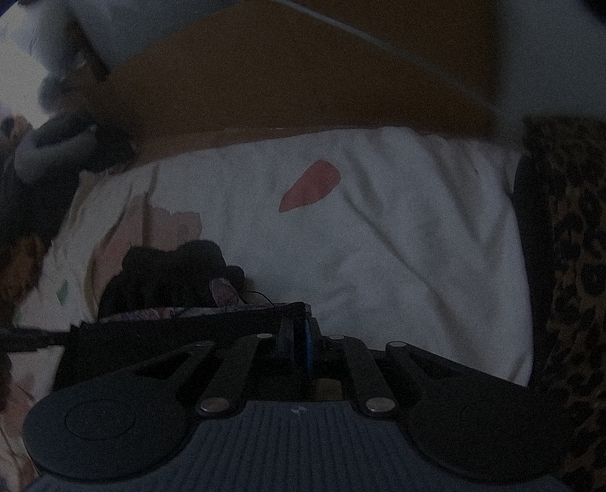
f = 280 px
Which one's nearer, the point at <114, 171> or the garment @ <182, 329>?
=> the garment @ <182, 329>
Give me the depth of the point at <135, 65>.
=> 410 millimetres
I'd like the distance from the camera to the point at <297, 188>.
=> 295 millimetres
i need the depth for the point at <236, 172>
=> 348 millimetres
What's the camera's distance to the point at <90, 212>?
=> 448 millimetres
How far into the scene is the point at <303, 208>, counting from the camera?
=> 278 millimetres
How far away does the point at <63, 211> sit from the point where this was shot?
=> 452 millimetres
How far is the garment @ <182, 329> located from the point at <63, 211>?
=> 554 millimetres
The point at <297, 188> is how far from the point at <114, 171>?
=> 511 millimetres
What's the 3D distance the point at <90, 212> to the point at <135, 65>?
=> 322 millimetres
